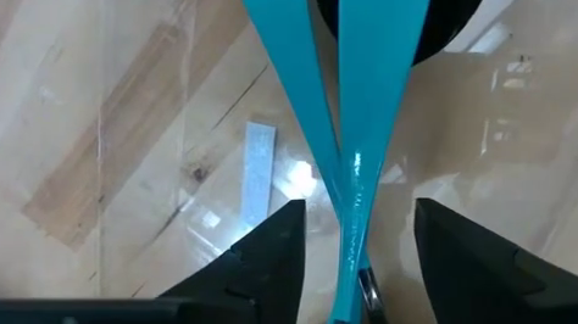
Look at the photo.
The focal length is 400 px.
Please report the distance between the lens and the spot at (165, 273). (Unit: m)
0.150

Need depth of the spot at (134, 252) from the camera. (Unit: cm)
14.8

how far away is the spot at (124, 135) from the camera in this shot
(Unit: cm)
12.9

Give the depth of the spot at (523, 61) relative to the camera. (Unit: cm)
9.3

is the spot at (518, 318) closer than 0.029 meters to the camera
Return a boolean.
false

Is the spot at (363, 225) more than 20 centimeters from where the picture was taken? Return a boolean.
false

